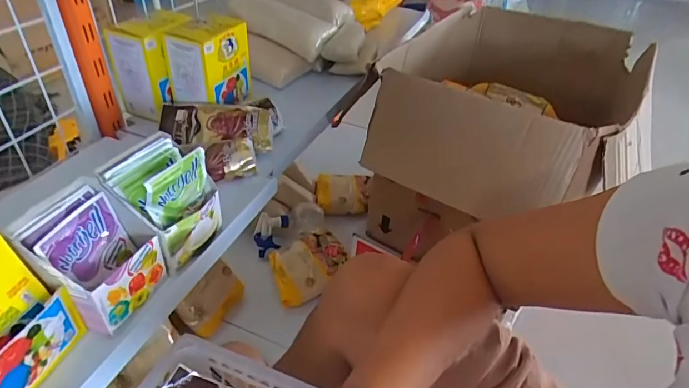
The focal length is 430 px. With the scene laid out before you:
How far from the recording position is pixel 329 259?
1.005 metres

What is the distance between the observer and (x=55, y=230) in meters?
0.377

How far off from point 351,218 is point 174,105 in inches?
22.88

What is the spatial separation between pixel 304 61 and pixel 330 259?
443mm

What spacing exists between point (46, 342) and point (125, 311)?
66 millimetres

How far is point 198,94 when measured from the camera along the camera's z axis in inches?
26.43

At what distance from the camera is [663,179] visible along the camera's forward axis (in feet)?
0.845

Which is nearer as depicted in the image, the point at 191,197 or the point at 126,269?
the point at 126,269

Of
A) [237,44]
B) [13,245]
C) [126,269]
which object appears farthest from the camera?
[237,44]

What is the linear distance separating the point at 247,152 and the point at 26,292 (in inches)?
11.56

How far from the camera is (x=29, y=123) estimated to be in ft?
4.371

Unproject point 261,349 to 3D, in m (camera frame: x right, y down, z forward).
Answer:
(-0.166, 0.313, 0.874)

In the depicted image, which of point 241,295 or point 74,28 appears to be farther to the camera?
point 241,295

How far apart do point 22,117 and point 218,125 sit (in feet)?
3.552

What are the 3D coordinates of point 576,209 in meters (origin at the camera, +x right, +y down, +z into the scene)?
(0.174, 0.011, 0.326)

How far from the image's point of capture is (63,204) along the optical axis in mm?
389

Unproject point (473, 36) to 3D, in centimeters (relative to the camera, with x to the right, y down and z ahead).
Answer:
(27.8, -33.9, 93.6)

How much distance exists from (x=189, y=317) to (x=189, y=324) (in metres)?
0.014

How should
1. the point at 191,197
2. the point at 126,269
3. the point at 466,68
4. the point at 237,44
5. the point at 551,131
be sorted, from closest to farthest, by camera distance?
the point at 126,269
the point at 191,197
the point at 551,131
the point at 237,44
the point at 466,68

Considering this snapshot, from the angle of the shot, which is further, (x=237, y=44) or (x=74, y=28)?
(x=237, y=44)

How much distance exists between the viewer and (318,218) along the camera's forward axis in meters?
1.093

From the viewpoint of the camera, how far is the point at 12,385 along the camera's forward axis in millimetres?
339

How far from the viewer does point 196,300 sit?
861 mm
